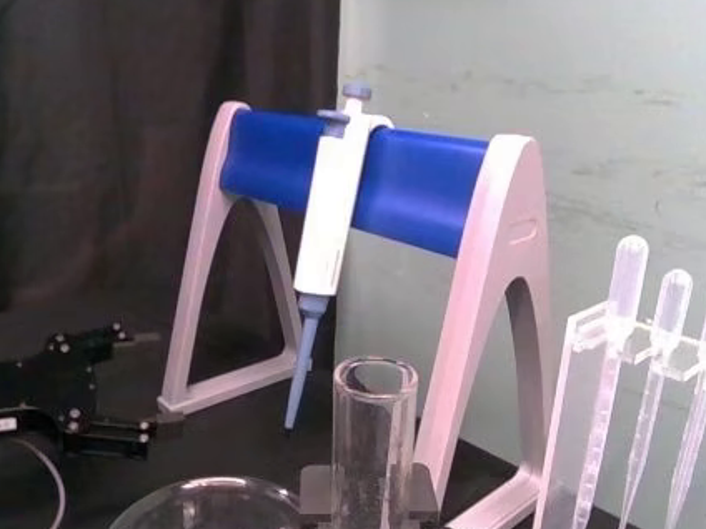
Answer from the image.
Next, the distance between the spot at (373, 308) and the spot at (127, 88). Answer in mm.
491 millimetres
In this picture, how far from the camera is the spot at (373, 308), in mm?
1050 millimetres
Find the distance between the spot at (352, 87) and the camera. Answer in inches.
16.5 inches
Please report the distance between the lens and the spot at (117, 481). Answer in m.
0.497 metres
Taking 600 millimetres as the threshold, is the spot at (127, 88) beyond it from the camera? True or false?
true
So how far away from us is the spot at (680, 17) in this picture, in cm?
66.0 centimetres
